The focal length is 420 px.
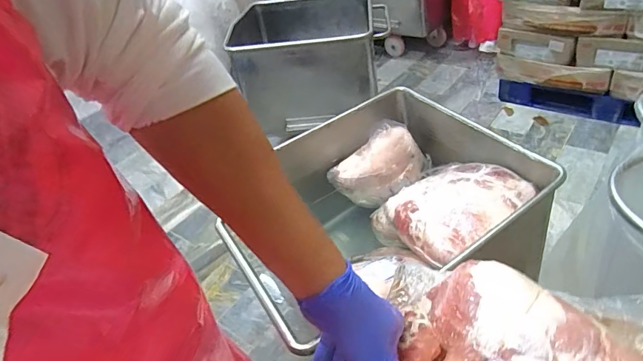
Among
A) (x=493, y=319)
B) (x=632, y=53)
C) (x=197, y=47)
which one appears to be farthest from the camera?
(x=632, y=53)

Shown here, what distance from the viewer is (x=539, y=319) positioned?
0.41m

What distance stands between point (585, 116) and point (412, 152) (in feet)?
4.23

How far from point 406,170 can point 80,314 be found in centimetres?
110.8

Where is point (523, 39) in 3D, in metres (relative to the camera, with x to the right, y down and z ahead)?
(1.026, -0.715, 1.970)

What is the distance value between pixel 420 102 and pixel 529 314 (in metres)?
0.94

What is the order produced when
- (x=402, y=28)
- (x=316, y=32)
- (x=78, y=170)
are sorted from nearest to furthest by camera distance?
(x=78, y=170) → (x=316, y=32) → (x=402, y=28)

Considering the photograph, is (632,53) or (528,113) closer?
(632,53)

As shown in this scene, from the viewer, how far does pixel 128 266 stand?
10.25 inches

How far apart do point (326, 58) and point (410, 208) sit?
107.6cm

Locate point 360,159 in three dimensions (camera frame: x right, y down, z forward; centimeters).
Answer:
(12.8, -6.6, 128.4)

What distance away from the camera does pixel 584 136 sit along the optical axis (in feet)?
6.17

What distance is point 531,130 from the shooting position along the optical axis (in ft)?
6.58

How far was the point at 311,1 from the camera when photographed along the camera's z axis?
2.29 metres

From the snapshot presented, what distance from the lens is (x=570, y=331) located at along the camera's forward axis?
15.26 inches

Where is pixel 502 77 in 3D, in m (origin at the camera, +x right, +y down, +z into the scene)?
(1.017, -0.578, 2.195)

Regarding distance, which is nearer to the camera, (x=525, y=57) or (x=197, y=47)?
(x=197, y=47)

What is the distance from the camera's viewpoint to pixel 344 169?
1279mm

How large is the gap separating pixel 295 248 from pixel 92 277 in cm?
15.7

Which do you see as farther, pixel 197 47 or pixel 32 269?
pixel 197 47

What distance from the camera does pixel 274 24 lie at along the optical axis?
242.8 centimetres

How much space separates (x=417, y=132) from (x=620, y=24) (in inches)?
44.19

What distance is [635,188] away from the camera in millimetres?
926
